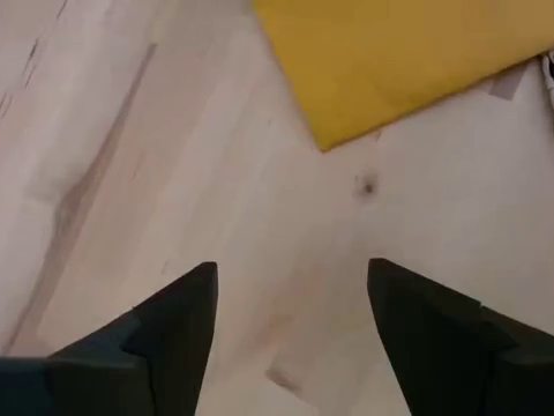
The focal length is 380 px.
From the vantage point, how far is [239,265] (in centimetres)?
17.7

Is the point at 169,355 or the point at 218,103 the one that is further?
the point at 218,103

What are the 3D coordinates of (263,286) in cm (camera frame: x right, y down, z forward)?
(-0.6, 3.6, 17.4)

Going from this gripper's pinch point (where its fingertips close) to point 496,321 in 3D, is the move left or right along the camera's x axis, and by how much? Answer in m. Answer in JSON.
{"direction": "right", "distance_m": 0.035}

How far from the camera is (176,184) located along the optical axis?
190mm

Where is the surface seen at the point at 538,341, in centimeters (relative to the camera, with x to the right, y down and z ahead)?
(4.3, 2.2, 6.2)

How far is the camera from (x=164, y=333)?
0.063 m

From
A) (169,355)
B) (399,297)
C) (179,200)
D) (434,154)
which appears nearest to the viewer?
(169,355)

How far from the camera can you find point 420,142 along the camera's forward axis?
16.8 cm

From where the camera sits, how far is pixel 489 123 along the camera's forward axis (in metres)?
0.163

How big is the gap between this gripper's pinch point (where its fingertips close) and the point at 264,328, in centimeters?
7.1

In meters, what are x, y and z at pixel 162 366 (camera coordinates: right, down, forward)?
(-0.020, 0.027, 0.062)

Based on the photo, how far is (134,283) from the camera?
0.616 feet

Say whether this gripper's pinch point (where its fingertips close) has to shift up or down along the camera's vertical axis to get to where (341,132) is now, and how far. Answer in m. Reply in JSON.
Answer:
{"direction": "up", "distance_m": 0.055}

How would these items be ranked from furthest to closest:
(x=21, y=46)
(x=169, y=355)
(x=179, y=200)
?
(x=21, y=46) → (x=179, y=200) → (x=169, y=355)

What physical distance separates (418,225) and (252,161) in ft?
0.268

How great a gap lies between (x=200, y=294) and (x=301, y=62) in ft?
0.451

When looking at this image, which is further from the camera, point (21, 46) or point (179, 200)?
point (21, 46)

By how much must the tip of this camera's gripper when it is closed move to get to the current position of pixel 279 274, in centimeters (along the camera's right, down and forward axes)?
(-0.4, 1.1, 6.3)

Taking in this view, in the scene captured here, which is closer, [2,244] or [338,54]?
[338,54]

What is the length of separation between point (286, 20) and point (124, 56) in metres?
0.094

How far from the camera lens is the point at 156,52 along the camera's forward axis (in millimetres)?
204

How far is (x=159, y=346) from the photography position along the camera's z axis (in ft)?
0.198

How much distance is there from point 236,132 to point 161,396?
143 millimetres

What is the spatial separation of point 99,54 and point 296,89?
0.393 feet

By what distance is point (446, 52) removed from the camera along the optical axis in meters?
0.169

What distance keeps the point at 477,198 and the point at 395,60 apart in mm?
71
